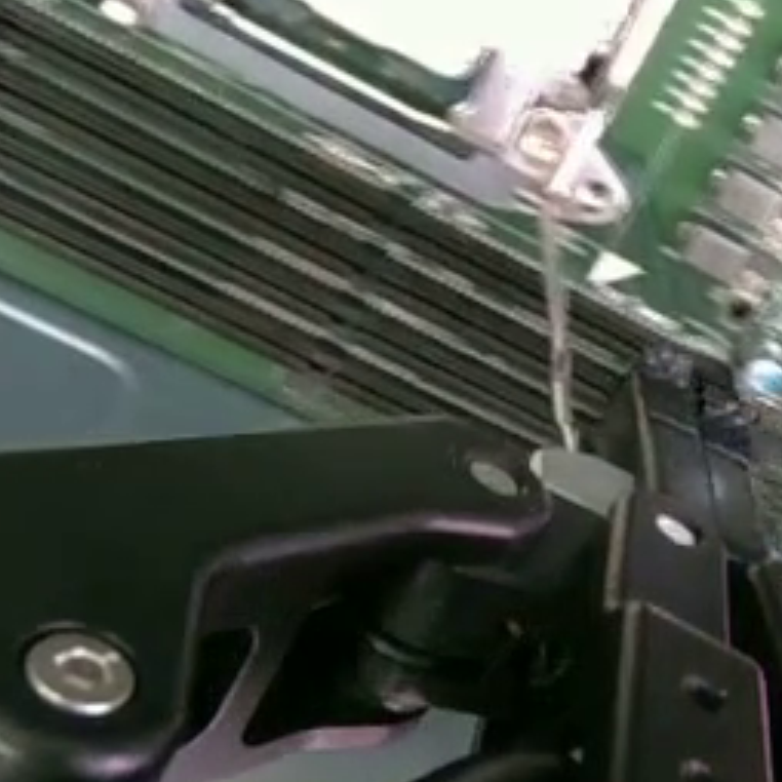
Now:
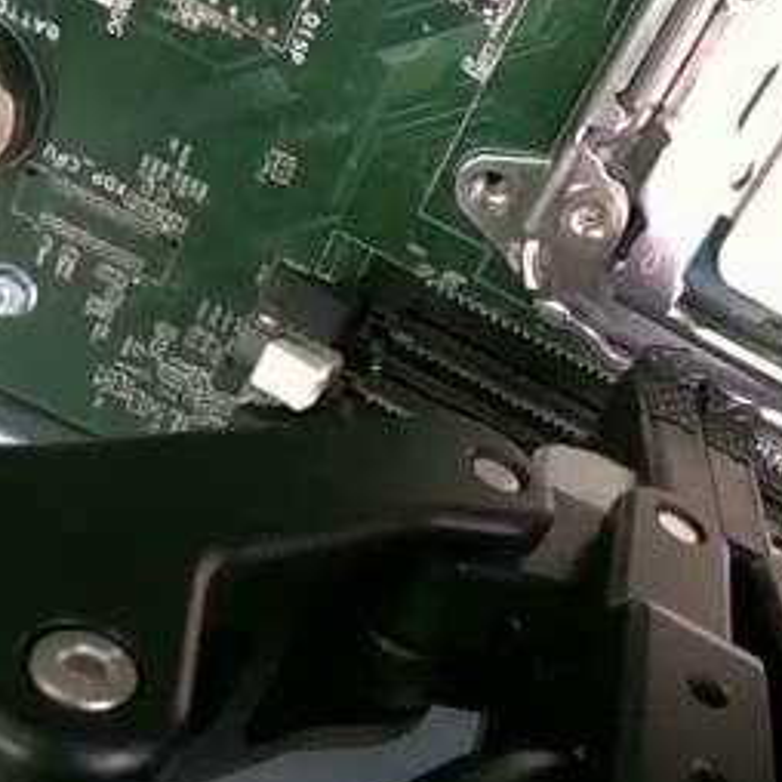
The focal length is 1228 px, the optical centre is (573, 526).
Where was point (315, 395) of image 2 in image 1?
out of view
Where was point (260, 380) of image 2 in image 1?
out of view
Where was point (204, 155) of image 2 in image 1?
out of view
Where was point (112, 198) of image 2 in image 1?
out of view
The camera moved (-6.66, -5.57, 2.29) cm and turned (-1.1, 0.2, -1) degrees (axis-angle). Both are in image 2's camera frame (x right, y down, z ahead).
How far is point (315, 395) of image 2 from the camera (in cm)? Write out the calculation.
Same point in image 1: out of view, so can't triangulate
Estimated depth ≈ 15.9 cm
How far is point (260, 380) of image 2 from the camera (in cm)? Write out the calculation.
Same point in image 1: out of view, so can't triangulate
Estimated depth ≈ 15.5 cm
